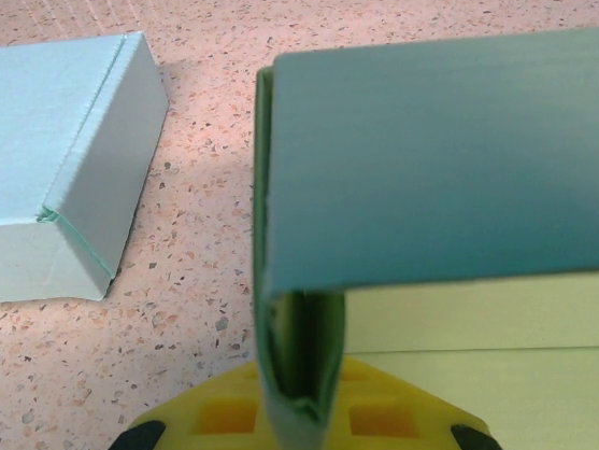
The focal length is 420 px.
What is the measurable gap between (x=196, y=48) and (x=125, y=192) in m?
0.120

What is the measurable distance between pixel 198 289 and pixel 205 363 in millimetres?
28

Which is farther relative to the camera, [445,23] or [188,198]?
[445,23]

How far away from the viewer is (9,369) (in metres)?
0.143

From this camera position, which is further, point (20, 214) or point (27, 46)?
point (27, 46)

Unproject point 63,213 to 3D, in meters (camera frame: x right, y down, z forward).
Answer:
(-0.071, -0.003, 0.126)

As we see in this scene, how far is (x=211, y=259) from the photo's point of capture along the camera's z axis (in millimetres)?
159

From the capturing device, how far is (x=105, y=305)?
153 millimetres

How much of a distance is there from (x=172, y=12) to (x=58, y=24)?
8.0 cm

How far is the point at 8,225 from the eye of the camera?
0.410 ft

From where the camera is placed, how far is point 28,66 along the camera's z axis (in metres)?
0.173

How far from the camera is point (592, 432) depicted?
4.42 inches

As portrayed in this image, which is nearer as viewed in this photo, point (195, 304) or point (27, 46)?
point (195, 304)

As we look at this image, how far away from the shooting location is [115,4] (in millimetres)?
287

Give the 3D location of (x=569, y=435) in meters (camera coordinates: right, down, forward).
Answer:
(0.073, 0.057, 0.112)

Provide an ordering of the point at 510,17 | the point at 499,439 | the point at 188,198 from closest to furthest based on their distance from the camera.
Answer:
the point at 499,439 → the point at 188,198 → the point at 510,17

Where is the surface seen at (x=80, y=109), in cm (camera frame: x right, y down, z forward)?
(-8.1, -4.2, 15.3)

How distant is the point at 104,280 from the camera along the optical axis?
0.150 meters

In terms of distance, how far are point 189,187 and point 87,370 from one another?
8.1 centimetres

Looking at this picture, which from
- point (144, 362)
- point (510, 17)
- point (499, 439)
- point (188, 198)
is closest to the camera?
point (499, 439)

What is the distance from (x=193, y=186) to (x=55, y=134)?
5.6cm

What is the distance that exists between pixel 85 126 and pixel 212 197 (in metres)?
0.054

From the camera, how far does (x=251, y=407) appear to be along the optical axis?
70 millimetres
